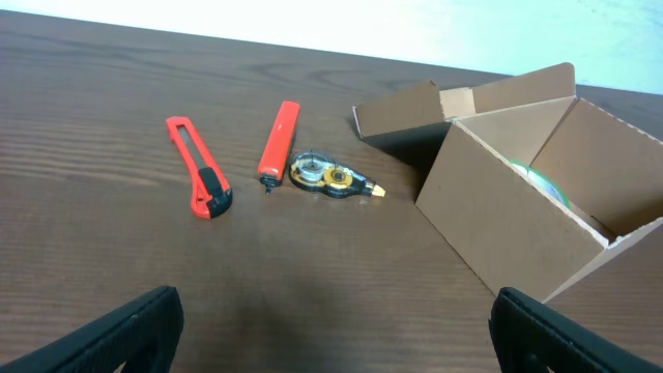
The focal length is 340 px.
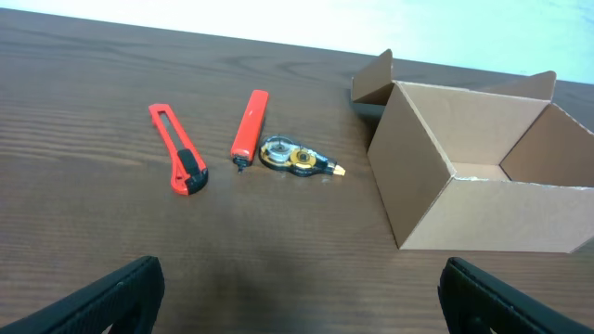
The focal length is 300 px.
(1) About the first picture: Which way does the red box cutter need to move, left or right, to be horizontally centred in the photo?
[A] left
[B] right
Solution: B
